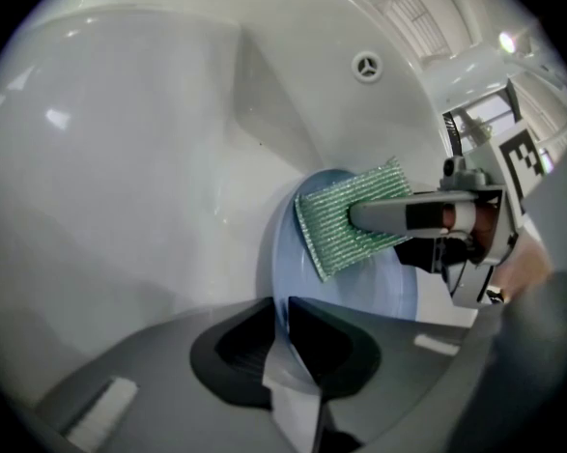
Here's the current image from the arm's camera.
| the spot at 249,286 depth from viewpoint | 10 centimetres |
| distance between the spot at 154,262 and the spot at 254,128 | 13 centimetres |
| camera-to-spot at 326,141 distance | 14 centimetres |
